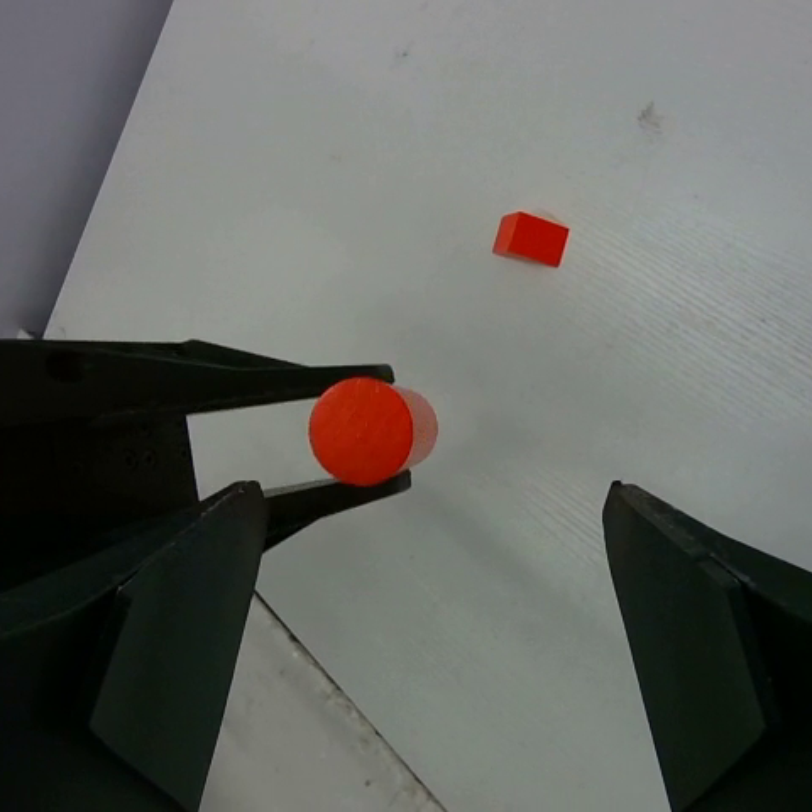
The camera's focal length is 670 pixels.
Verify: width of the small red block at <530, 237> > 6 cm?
no
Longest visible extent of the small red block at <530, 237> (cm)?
4.3
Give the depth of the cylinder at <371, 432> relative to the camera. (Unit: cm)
15.2
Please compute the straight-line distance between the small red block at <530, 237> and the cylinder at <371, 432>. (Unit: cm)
28.7
